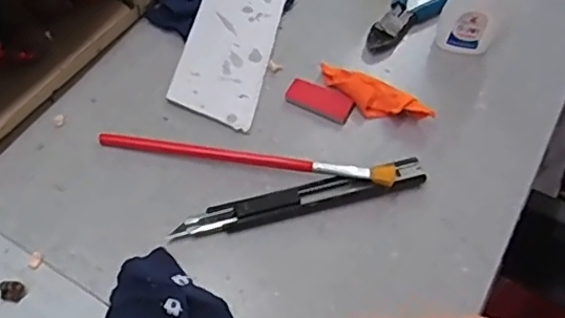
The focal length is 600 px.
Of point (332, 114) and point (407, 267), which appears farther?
point (332, 114)

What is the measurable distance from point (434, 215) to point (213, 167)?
4.92 inches

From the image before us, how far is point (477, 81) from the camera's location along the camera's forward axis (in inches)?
15.79

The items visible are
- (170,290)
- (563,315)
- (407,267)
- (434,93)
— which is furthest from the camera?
(563,315)

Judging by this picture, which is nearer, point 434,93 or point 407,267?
point 407,267

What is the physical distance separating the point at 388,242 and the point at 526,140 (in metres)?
0.124

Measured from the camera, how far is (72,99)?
1.191 ft

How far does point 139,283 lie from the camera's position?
287 mm

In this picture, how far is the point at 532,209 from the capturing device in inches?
19.42

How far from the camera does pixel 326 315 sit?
0.984ft

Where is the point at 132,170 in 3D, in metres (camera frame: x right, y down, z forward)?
(-0.084, 0.007, 0.335)

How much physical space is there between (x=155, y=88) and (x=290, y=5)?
0.389ft

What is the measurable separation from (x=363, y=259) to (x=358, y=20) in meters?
0.193

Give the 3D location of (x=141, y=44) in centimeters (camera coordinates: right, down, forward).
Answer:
(-9.4, -7.6, 39.5)

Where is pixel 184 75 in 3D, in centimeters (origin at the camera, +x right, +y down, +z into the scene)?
(-6.2, -5.3, 37.7)

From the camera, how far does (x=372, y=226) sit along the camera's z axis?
12.79 inches

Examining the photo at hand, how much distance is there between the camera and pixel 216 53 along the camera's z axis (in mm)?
389

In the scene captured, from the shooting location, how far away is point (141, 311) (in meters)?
0.277

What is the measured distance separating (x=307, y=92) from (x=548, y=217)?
0.242 m

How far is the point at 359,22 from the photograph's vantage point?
43.2 centimetres

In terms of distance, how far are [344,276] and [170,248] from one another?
0.091 metres

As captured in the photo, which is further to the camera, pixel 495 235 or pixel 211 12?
pixel 211 12

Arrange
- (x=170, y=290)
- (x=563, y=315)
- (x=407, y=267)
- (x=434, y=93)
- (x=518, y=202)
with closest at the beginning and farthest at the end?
1. (x=170, y=290)
2. (x=407, y=267)
3. (x=518, y=202)
4. (x=434, y=93)
5. (x=563, y=315)
